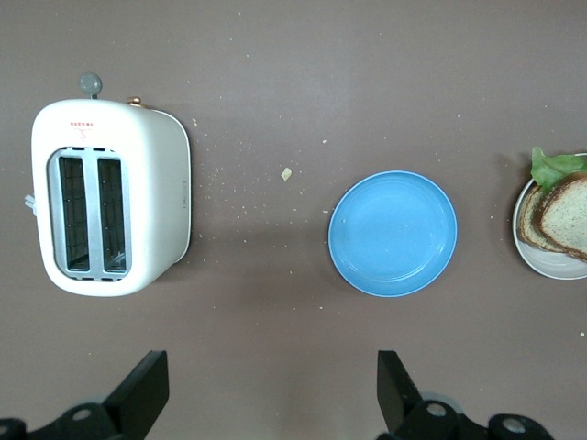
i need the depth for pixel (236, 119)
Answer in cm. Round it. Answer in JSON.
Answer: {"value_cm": 53}
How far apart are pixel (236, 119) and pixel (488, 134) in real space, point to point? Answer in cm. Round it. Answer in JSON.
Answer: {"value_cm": 38}
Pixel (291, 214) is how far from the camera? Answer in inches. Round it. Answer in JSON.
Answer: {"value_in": 22}
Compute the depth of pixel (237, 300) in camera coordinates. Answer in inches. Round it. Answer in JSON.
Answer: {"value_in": 23}
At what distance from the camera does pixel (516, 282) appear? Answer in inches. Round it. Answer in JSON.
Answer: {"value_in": 23}
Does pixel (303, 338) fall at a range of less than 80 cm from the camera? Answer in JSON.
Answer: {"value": true}
